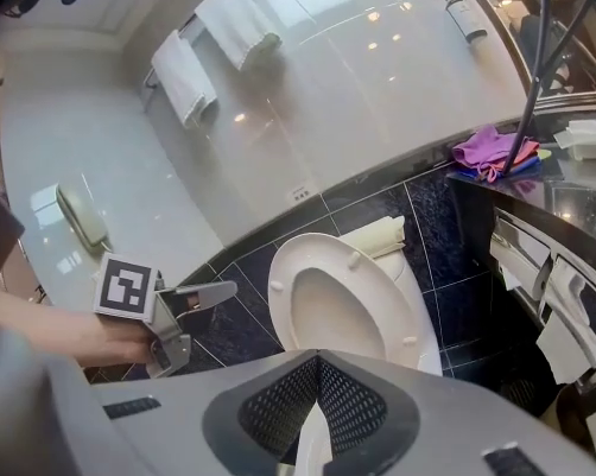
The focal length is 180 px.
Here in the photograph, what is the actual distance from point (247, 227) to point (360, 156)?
0.44 m

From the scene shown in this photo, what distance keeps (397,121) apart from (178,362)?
63.8 centimetres

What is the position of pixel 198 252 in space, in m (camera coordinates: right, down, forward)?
(-0.367, 0.046, 0.630)

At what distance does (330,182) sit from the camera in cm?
50.1

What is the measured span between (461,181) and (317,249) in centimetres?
38.4

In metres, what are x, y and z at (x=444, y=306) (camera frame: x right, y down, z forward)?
(0.562, 0.255, 0.524)

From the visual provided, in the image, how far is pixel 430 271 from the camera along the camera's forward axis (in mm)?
498

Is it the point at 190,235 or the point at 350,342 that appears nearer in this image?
the point at 350,342

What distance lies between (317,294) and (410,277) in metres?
0.25

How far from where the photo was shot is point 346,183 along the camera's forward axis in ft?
1.60

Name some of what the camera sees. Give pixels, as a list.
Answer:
- seat (411, 324)

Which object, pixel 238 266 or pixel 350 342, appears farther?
pixel 238 266

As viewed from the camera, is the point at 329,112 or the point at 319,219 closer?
the point at 329,112

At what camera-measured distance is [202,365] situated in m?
0.46

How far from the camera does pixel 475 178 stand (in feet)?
0.87

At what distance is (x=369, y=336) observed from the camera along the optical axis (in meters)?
0.38

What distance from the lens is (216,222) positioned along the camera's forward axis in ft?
2.28

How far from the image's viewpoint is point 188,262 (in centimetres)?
57.8
